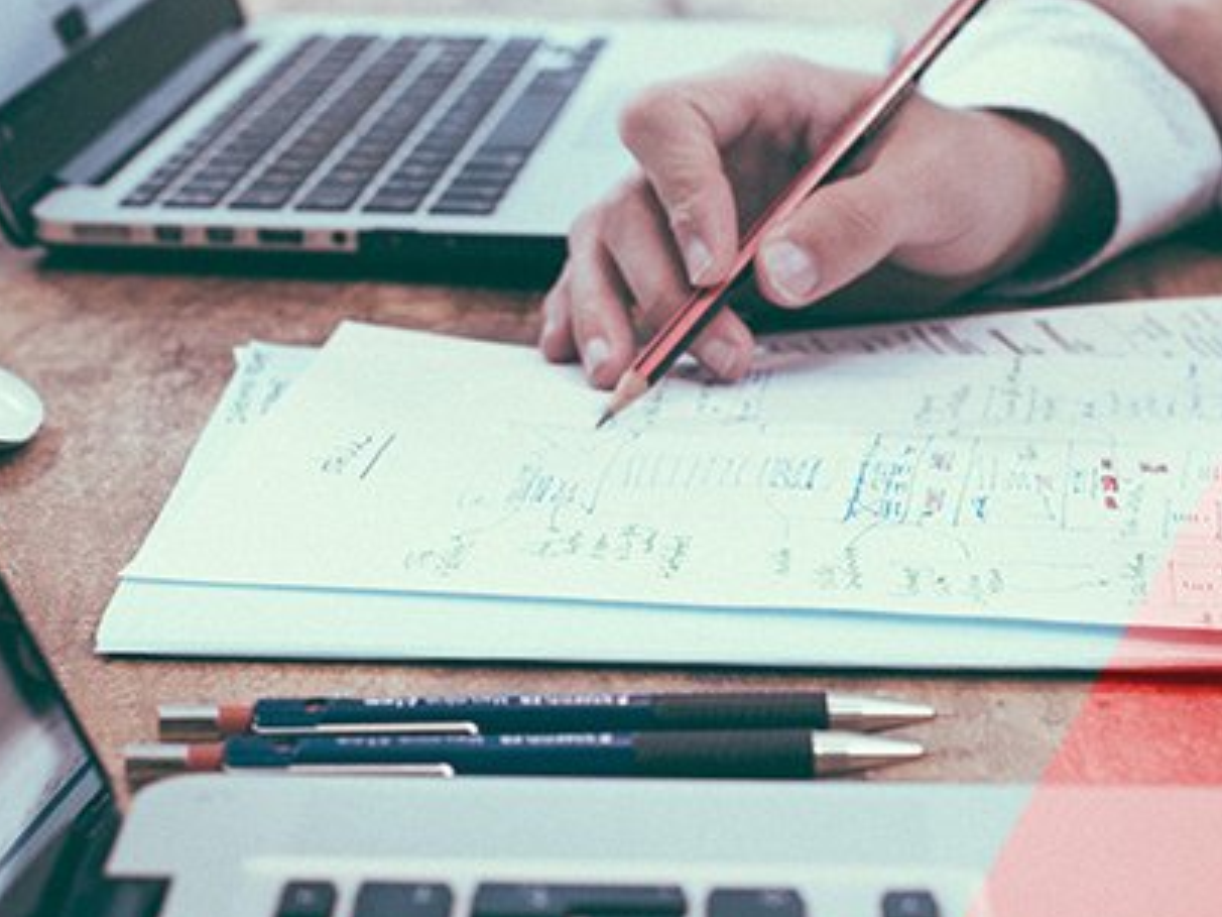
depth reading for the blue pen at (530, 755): 51.0 cm.
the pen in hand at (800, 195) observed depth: 64.6 cm.
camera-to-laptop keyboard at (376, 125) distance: 78.5 cm.
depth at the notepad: 58.6 cm.
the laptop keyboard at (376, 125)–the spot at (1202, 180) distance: 23.2 cm.
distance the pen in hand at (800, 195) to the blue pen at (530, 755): 18.6 cm.
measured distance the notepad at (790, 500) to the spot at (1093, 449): 7.0 cm.
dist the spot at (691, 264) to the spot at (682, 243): 0.8 cm.
